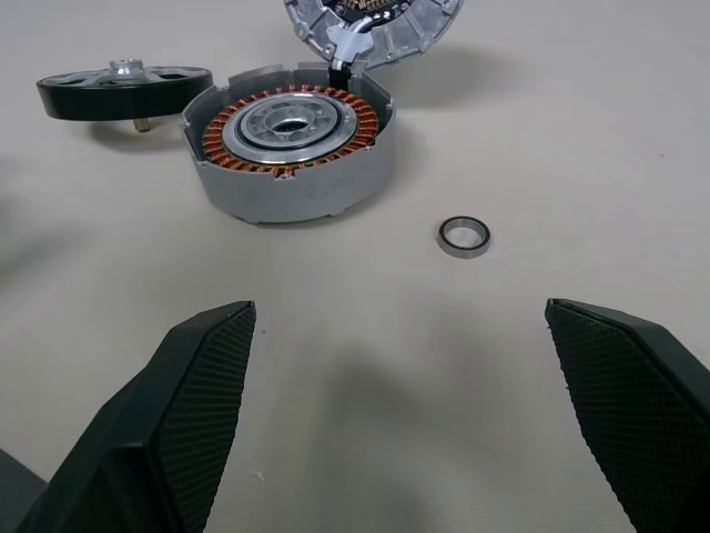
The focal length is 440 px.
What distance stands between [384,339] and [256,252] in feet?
0.199

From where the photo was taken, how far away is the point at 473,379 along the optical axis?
4.99 inches

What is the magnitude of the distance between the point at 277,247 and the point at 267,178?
2.6 centimetres

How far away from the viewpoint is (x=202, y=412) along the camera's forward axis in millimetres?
69

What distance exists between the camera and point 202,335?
74 millimetres

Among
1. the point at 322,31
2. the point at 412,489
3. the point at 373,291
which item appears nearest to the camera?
the point at 412,489

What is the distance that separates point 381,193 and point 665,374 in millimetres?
135

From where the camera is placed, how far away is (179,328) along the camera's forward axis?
76 mm

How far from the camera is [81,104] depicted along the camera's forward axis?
19.1 cm

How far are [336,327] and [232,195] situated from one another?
0.226 feet

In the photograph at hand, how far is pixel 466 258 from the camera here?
6.30 inches

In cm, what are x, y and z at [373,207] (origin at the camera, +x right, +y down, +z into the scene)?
(1.0, -2.5, 18.1)

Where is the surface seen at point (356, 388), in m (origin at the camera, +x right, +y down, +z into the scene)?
(0.002, 0.035, 0.128)

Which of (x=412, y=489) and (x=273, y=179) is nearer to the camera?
(x=412, y=489)

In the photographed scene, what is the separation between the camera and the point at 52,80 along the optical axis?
208 millimetres

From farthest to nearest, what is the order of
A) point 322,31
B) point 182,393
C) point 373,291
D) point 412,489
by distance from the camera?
1. point 322,31
2. point 373,291
3. point 412,489
4. point 182,393

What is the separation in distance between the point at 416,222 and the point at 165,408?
0.131m

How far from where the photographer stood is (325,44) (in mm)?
211

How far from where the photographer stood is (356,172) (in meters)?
0.169

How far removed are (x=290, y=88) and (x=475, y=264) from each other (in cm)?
12.8

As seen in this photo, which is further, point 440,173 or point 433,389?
point 440,173

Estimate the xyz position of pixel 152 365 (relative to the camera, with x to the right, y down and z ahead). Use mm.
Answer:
(-30, 15, 66)

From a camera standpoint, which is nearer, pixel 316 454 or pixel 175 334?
pixel 175 334
